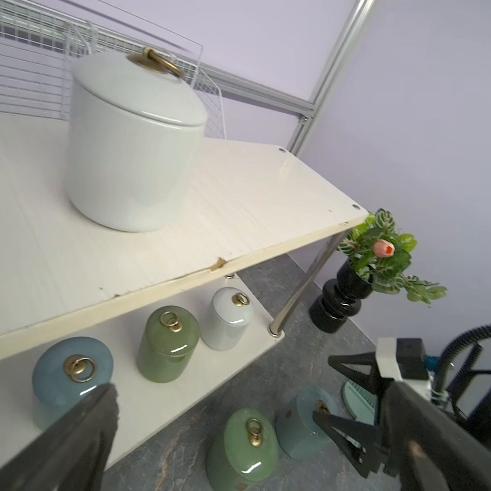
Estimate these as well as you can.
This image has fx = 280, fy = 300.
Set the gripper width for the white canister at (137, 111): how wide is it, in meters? 0.071 m
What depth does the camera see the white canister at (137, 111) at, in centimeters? 13.4 cm
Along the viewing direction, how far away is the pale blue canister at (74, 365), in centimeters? 28.7 cm
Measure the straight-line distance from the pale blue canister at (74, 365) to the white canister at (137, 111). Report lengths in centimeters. 26.8 cm
